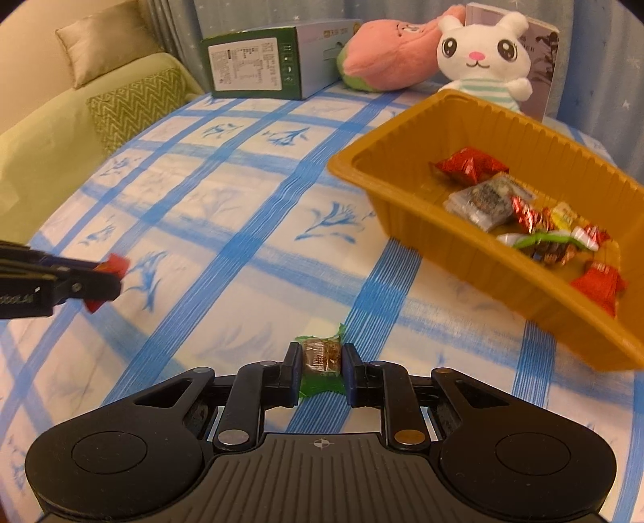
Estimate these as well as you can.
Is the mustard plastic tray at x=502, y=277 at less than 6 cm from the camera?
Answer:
No.
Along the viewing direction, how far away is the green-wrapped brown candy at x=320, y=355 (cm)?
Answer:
12.9
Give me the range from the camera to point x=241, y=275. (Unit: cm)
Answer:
21.5
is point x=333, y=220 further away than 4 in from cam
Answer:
Yes.
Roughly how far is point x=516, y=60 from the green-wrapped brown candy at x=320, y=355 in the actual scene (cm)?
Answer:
37.1
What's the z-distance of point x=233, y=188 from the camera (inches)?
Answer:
11.0
